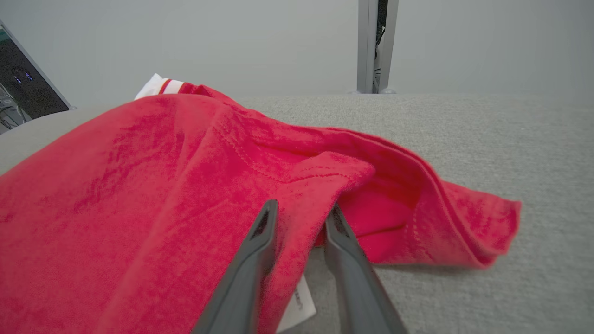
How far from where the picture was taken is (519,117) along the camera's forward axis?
0.571ft

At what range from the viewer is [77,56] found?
1.986ft

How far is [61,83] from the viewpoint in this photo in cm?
69.7

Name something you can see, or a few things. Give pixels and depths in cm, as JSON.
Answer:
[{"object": "grey metal post", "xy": [370, 47], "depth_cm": 44.9}, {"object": "small white label", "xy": [299, 306], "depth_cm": 9.2}]

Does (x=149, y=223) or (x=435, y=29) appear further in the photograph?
(x=435, y=29)

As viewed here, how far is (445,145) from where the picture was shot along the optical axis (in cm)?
15.5

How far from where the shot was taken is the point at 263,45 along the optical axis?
0.485 metres

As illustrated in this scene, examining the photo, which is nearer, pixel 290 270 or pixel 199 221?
pixel 290 270

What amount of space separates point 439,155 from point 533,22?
17.32 inches

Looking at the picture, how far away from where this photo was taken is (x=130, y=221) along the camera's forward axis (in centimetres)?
12.1

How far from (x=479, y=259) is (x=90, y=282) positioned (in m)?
0.168

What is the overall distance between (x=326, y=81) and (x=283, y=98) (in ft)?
0.927

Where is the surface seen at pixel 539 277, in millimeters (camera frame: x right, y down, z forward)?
(99, 38, 88)

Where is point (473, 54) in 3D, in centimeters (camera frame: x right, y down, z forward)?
(32.9, -24.2, 41.0)

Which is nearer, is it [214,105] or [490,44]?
[214,105]

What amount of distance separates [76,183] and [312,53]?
469 millimetres

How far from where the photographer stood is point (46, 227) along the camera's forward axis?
0.403 feet

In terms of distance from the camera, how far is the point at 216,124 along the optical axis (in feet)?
0.419
